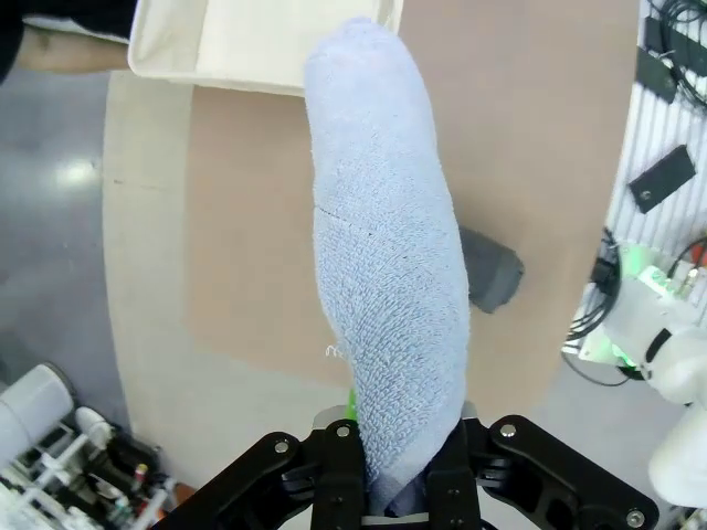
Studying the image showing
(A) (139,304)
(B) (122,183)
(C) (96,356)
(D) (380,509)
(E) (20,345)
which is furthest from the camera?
(E) (20,345)

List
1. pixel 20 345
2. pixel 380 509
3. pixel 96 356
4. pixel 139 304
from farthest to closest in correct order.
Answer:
1. pixel 20 345
2. pixel 96 356
3. pixel 139 304
4. pixel 380 509

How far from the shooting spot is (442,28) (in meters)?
0.423

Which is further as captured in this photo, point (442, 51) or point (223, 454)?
point (223, 454)

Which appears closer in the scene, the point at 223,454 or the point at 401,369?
the point at 401,369

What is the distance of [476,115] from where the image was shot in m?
0.453

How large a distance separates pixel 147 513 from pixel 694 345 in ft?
9.121

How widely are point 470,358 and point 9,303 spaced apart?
10.006ft

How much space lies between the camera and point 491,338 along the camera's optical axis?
1.796 ft

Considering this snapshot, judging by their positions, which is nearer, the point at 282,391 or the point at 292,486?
the point at 292,486

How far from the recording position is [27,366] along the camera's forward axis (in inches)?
90.64

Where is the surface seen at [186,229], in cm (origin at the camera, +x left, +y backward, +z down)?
(25.5, -57.9, -6.1)

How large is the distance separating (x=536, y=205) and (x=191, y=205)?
1.593 feet

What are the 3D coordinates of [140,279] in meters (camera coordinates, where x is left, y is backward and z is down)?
(1.006, -1.729, 0.052)

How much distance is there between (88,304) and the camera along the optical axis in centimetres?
188.1

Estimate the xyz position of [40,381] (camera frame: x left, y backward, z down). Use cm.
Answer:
(210.6, -204.3, 76.1)

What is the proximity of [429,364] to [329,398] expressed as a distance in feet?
5.623

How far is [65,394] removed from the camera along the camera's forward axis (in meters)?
2.167

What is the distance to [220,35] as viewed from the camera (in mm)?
467

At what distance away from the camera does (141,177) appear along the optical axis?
1540 millimetres

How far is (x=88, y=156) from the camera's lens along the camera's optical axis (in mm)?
1565

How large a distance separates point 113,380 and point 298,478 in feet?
8.194

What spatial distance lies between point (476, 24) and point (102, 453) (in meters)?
2.969
